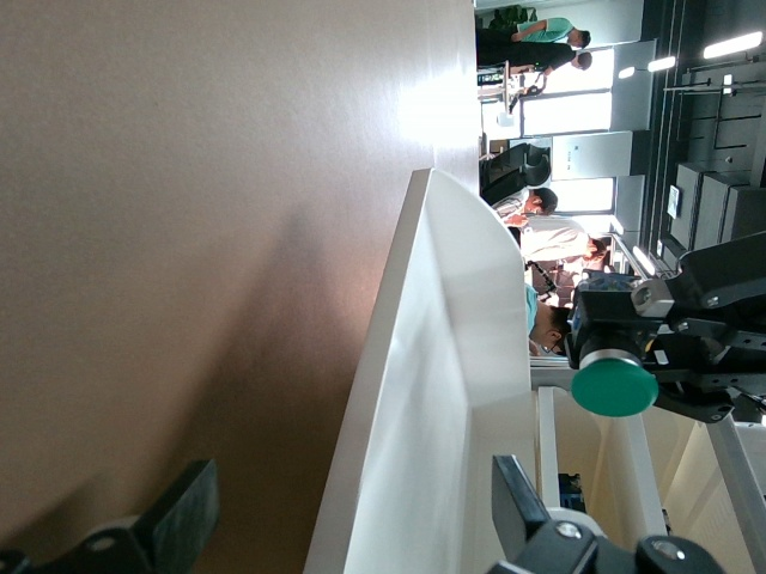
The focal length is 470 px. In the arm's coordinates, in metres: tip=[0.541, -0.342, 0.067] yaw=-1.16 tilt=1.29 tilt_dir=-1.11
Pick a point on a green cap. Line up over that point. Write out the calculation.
Green cap: at (614, 385)
Spot straight below the gripper: (195, 449)
Gap right in the image ≈ 0.190 m
Gap up in the image ≈ -0.011 m (measured parallel to the ground, though from here the point appears above the landing spot)
Image right, in the arm's axes = (cos(yaw), sin(yaw)) = (cos(-1.16), sin(-1.16)) = (0.399, -0.917)
Image up, in the arm's axes = (-sin(yaw), cos(yaw)) = (0.917, 0.399)
Move = gap right × image right + gap up × image up = 0.190 × (0.399, -0.917) + (-0.011) × (0.917, 0.399) = (0.066, -0.179) m
New position = tip + move = (0.541, -0.342) + (0.066, -0.179) = (0.607, -0.521) m
Length of the move = √(0.066² + (-0.179)²) = 0.191 m
Lined up to begin with (within 0.02 m)? 0.191 ≥ 0.02, so no
